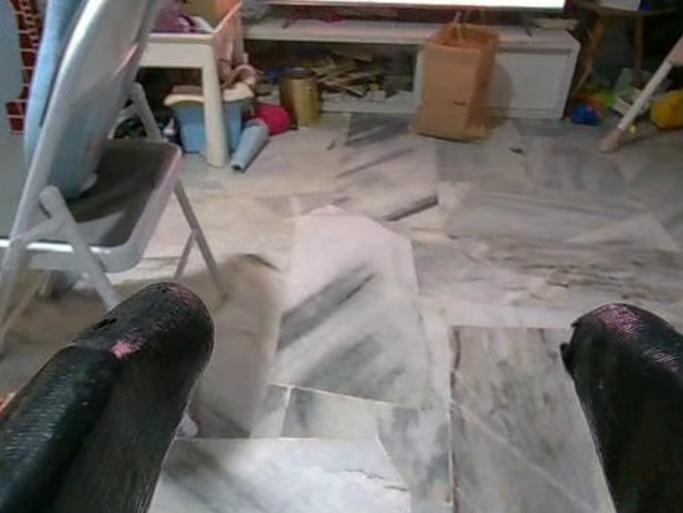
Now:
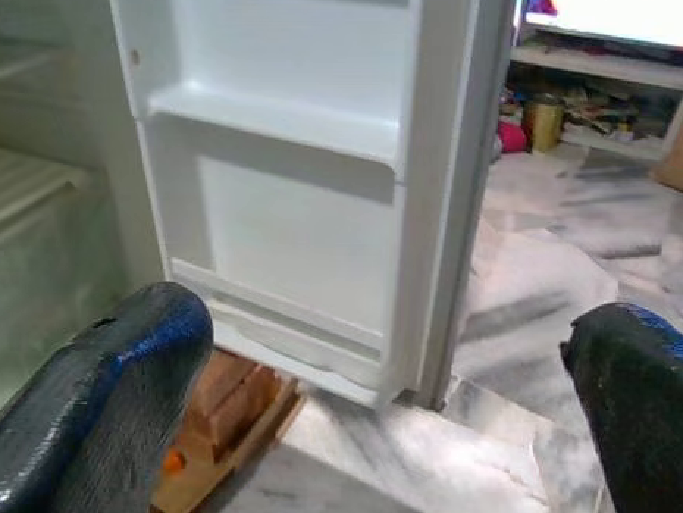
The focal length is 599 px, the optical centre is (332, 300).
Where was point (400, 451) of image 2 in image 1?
[249, 490]
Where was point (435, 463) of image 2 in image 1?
[289, 489]
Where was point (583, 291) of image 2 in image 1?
[383, 259]
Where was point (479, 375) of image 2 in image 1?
[307, 377]
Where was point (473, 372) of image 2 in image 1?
[301, 376]
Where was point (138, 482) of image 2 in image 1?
on the gripper
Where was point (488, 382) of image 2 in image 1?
[318, 382]
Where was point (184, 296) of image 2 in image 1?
on the gripper
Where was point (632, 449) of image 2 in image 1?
on the gripper
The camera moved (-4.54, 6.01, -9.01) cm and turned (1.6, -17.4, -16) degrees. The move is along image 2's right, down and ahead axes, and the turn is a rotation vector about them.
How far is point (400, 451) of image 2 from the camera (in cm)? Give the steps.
In image 1: (249, 490)
Lens distortion: small
With the camera's turn undone = (249, 490) rotated by (-1.6, 17.4, 16) degrees = (378, 502)
Disparity in y = 502 - 451 = 51 px
Pixels from centre = 502 - 300 = 202 px
Depth = (focal length * move down - pixels from centre * move ahead) / disparity = (599 * 6.01 - 202 * (-9.01)) / 51 = (3599.99 - (-1820.02)) / 51 = 5420.01 / 51 = 106.3 cm
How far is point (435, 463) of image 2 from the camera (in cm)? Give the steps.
In image 1: (289, 489)
Lens distortion: small
With the camera's turn undone = (289, 489) rotated by (-1.6, 17.4, 16) degrees = (417, 516)
Disparity in y = 516 - 463 = 53 px
Pixels from centre = 516 - 300 = 216 px
Depth = (focal length * move down - pixels from centre * move ahead) / disparity = (599 * 6.01 - 216 * (-9.01)) / 53 = (3599.99 - (-1946.16)) / 53 = 5546.15 / 53 = 104.6 cm
